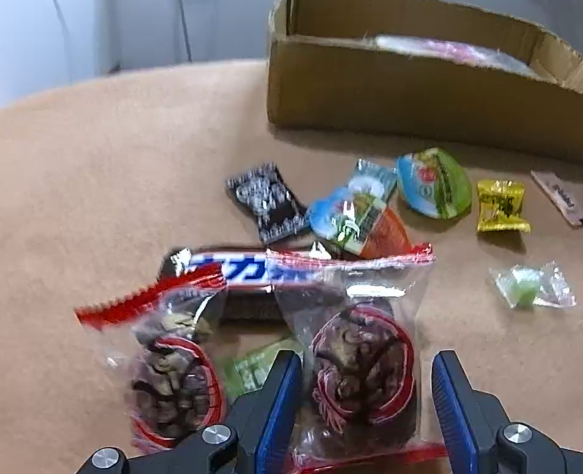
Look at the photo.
Which sits closer to the camera, the surface at <524, 235> or the surface at <102, 62>, in this frame? Answer in a sentence.

Looking at the surface at <524, 235> and the surface at <102, 62>, the camera sits closer to the surface at <524, 235>.

Between the surface at <252, 163> and the surface at <564, 305>, which is further from where the shot was taken? Answer in a sentence.

Given the surface at <564, 305> and the surface at <252, 163>, the farther one from the lens is the surface at <252, 163>.

How far is the surface at <220, 152> beyond the surface at <296, 234> as seen from the camera? Answer in a sentence.

The depth offset of the surface at <220, 152> relative to the surface at <296, 234> is 4.4 centimeters.

Please report the distance between the lens and the surface at <256, 94>. Answer in a sentence.

The camera sees the surface at <256, 94> at a depth of 27.1 centimeters.

Kindly provide the distance between the surface at <296, 234> and the surface at <252, 163>. Answer in a sentence.

The distance of the surface at <296, 234> from the surface at <252, 163> is about 6.0 centimeters.

Determine the distance from the surface at <220, 152> to the surface at <524, 235>. Reply in plain English.

Straight-line distance, the surface at <220, 152> to the surface at <524, 235>: 18.0 centimeters.

